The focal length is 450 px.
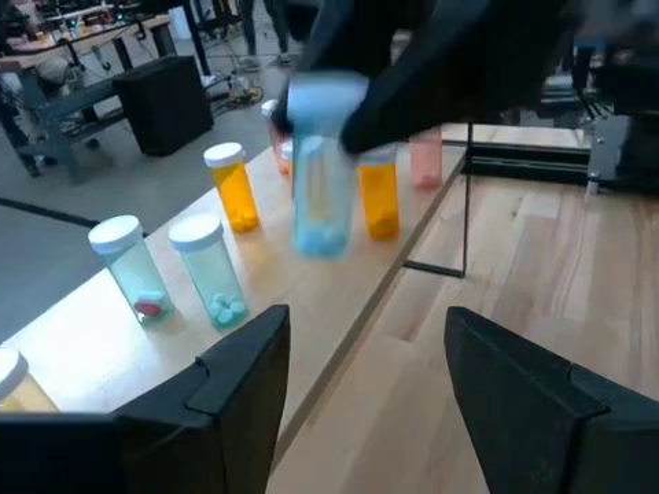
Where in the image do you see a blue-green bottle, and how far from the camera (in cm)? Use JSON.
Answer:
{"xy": [321, 179], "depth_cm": 13.7}

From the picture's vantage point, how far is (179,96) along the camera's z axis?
128.31 inches

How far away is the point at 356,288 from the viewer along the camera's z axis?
0.853 feet

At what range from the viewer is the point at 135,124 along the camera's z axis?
324.1 cm

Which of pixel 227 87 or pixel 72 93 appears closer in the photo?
pixel 72 93

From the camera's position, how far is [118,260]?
23.6 cm

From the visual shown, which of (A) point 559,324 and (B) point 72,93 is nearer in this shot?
(A) point 559,324

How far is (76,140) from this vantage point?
3283 mm

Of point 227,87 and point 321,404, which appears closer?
point 321,404

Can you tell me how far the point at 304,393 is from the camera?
205 mm

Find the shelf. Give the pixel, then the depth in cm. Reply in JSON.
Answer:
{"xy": [261, 281], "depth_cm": 28.0}

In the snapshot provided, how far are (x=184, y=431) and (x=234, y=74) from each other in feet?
14.972

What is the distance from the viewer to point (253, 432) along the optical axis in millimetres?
72

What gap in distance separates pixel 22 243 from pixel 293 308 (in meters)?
2.845

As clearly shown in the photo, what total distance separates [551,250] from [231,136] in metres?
3.196

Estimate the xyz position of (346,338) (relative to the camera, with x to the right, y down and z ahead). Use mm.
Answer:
(9, 48, 232)

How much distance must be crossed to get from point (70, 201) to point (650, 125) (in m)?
3.167

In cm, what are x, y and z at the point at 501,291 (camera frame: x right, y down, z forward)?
(17.3, 4.5, 44.3)

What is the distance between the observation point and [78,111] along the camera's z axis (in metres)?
3.405
